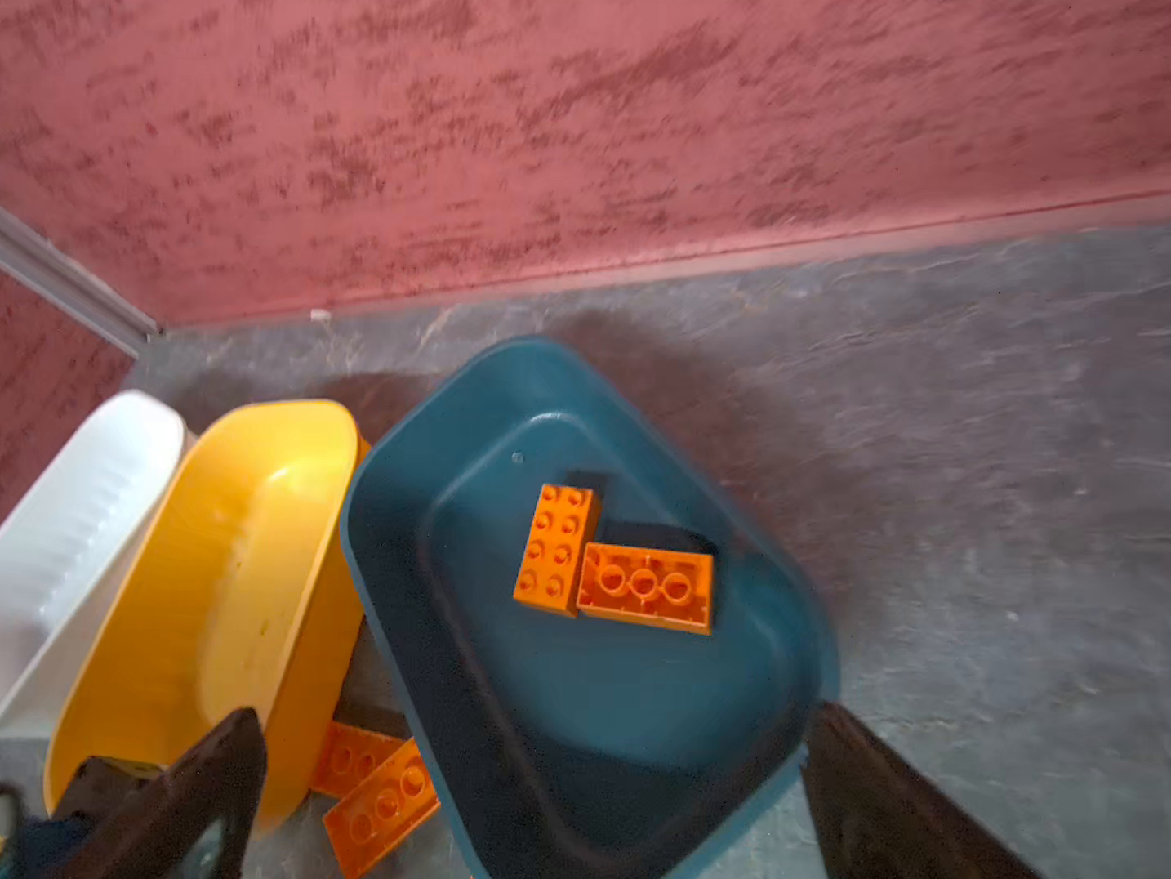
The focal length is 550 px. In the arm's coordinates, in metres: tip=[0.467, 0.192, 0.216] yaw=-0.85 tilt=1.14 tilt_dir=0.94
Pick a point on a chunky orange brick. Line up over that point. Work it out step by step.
Chunky orange brick: at (565, 518)
Where the gripper would land: (709, 807)
Offset right in the image ≈ -0.048 m
Offset up in the image ≈ 0.125 m
Image right, in the arm's axes = (cos(yaw), sin(yaw)) = (cos(-0.85), sin(-0.85)) = (0.660, -0.751)
Image up, in the arm's axes = (-sin(yaw), cos(yaw)) = (0.751, 0.660)
Move = offset right · image right + offset up · image up = -0.048 · (0.660, -0.751) + 0.125 · (0.751, 0.660) = (0.062, 0.119) m
Target = tip + move = (0.467, 0.192) + (0.062, 0.119) = (0.529, 0.311) m
Distance to move = √(0.062² + 0.119²) = 0.134 m
Lined up already (within 0.02 m)? 0.134 ≥ 0.02, so no
